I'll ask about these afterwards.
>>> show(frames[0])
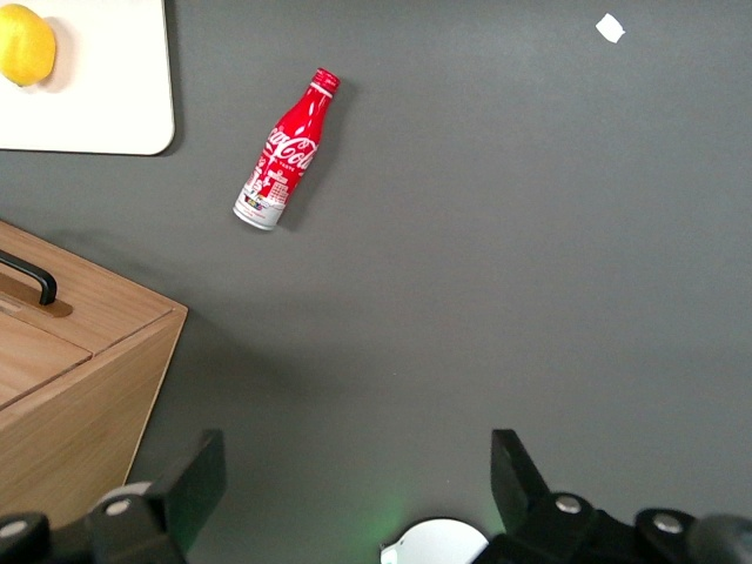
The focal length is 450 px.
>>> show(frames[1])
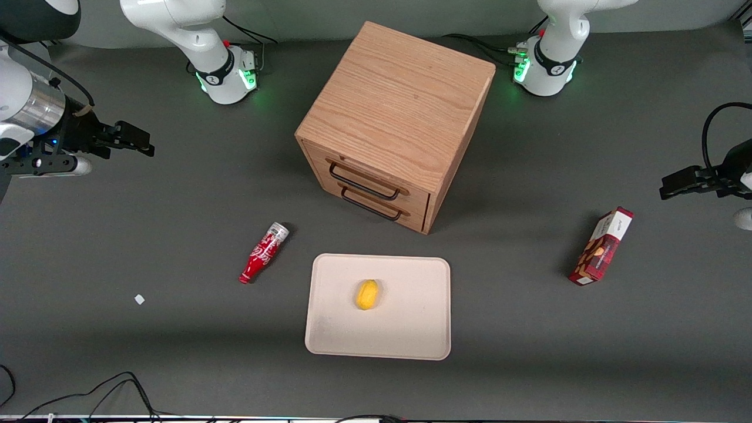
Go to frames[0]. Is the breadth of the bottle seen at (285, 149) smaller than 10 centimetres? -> Yep
